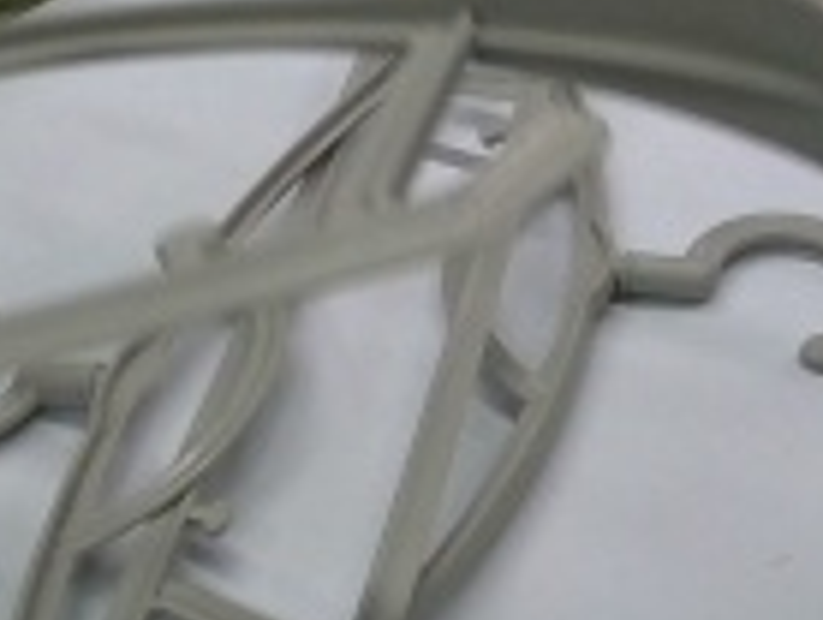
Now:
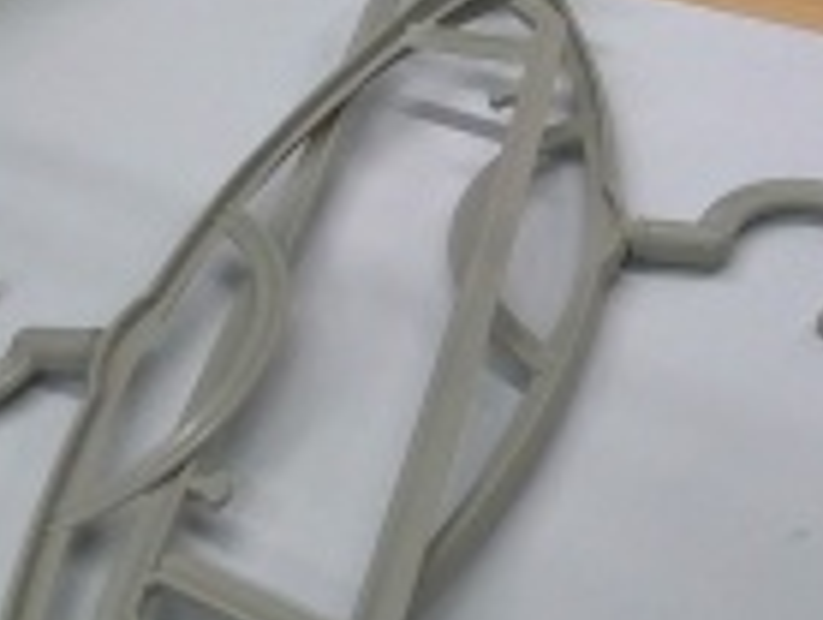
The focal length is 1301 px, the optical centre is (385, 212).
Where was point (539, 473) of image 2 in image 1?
[529, 501]
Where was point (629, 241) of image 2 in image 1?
[617, 274]
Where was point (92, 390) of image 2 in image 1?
[94, 423]
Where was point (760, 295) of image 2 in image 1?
[745, 326]
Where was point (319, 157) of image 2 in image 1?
[315, 194]
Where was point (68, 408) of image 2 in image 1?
[70, 440]
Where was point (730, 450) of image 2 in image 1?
[715, 477]
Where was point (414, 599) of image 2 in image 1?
out of view
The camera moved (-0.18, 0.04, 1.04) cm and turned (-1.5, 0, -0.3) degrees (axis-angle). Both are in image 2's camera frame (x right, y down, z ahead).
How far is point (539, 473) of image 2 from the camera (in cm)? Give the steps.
Same point in image 1: (529, 501)
Lens distortion: small
Without the rotation = (529, 501) rotated by (1.5, 0, 0.3) degrees = (527, 466)
Disparity in x = 527 - 539 = -12 px
Pixels from centre = 527 - 385 = 142 px
Depth = (focal length * move right - pixels from centre * move ahead) / disparity = (1301 * (-0.18) - 142 * 1.04) / (-12) = (-234.18 - 147.68) / (-12) = -381.86 / (-12) = 31.8 cm
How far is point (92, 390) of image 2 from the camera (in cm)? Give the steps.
Same point in image 1: (94, 423)
Lens distortion: small
Without the rotation = (94, 423) rotated by (1.5, 0, 0.3) degrees = (94, 387)
Disparity in y = 387 - 390 = -3 px, too small to triangulate
Depth ~ 34.5 cm
